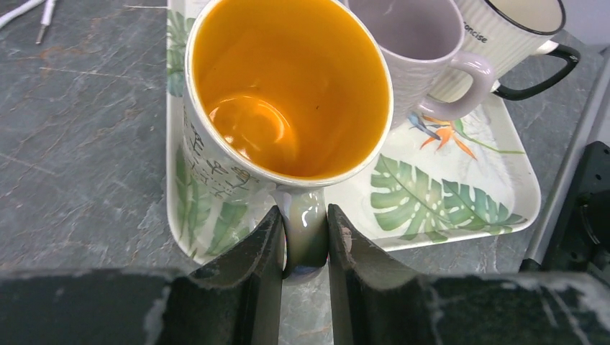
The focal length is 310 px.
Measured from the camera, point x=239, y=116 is 18.6cm away.
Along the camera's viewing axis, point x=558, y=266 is 26.0cm out.
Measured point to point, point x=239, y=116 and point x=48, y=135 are 14.7cm apart.
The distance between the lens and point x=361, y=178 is 25.4cm.
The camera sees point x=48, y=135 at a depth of 21.9cm.
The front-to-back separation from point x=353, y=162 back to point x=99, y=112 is 10.0cm.
